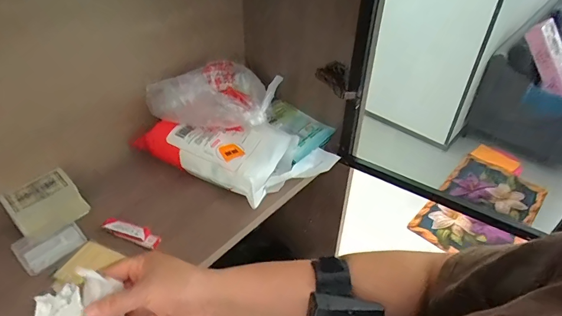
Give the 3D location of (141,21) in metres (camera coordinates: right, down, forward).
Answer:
(-0.303, -0.297, 0.804)

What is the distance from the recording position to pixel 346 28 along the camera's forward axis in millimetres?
558

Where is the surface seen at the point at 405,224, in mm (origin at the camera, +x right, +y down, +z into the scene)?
(828, 440, 2454)

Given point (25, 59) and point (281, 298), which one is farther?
point (25, 59)

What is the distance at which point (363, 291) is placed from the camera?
36.6 cm

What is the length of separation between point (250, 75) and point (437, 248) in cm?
219.7

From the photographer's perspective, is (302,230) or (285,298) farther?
(302,230)

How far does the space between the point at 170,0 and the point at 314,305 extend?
2.268 feet

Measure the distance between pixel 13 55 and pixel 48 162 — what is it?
166 mm

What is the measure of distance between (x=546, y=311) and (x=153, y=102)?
0.584m

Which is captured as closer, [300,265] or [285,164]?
[300,265]

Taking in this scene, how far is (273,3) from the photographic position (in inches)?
25.75

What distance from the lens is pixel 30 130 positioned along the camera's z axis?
57.6cm

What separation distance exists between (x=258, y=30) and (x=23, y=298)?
597mm

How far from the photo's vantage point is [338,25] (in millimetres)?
568

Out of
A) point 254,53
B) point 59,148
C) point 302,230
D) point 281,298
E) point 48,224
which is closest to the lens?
point 281,298

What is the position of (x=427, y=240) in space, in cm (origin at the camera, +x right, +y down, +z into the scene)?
(94.1, 52.8, 237.5)

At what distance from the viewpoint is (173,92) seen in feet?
1.977

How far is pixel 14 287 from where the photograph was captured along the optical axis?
0.556m

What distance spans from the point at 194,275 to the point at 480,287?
251 millimetres

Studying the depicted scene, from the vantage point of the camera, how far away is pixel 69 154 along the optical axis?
0.602 metres

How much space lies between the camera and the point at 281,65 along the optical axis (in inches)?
29.31

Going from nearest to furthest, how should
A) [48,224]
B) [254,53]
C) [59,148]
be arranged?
[48,224] → [59,148] → [254,53]
